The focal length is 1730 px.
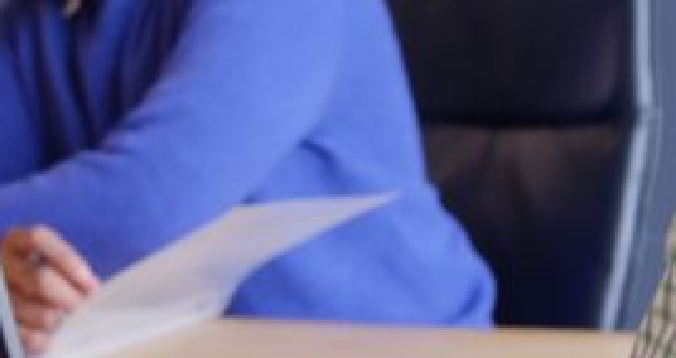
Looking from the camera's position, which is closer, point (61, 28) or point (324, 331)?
point (324, 331)

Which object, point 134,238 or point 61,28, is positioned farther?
point 61,28

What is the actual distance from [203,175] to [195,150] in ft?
0.09

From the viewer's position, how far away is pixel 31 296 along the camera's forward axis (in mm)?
1345

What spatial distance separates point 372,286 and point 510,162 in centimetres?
19

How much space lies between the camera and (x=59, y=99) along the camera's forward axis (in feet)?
6.32

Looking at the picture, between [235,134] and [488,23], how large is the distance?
0.32m

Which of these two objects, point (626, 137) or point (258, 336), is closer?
point (258, 336)

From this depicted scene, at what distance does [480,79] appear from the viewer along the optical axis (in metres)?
1.82

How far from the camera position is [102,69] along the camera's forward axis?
1.87 metres

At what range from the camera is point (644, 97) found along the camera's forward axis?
1.72 metres

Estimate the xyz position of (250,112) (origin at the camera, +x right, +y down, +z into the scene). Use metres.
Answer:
(-0.08, -0.06, 1.63)

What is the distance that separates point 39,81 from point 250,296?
43 centimetres

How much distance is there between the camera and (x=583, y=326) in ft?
5.53

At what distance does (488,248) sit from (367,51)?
24 cm

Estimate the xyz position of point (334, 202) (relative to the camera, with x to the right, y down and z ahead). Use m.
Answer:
(0.00, 0.02, 1.27)

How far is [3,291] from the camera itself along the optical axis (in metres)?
0.94

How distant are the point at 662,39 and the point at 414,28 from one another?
1.06m

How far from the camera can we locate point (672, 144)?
2780 millimetres

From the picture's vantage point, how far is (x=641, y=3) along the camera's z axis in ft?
5.57

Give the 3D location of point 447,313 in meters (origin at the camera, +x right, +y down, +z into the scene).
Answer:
(0.11, 0.14, 1.77)
